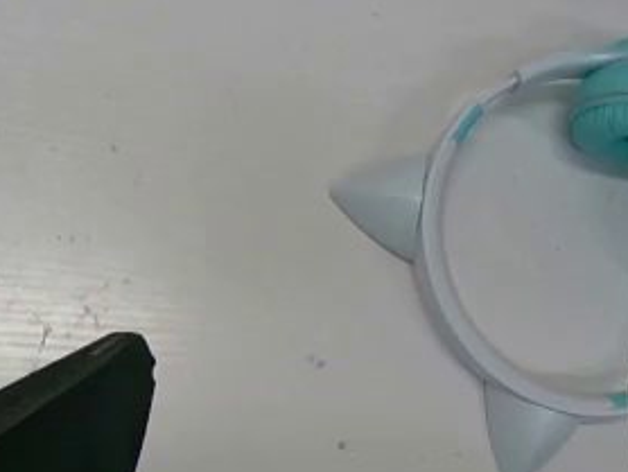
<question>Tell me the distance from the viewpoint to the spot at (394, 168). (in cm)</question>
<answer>The camera is 44.2 cm from the spot at (394, 168).</answer>
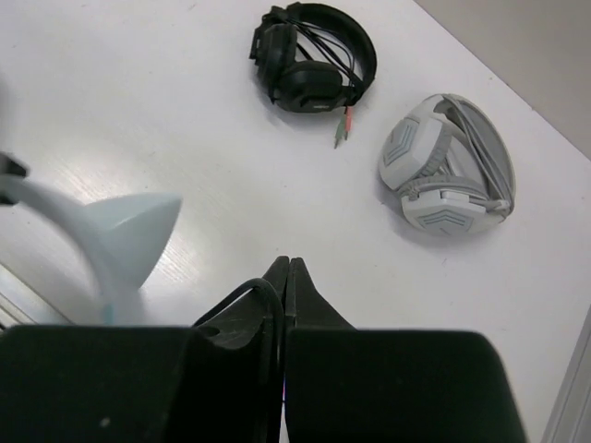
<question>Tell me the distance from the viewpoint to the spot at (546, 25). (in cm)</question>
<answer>The camera is 52.8 cm from the spot at (546, 25).</answer>
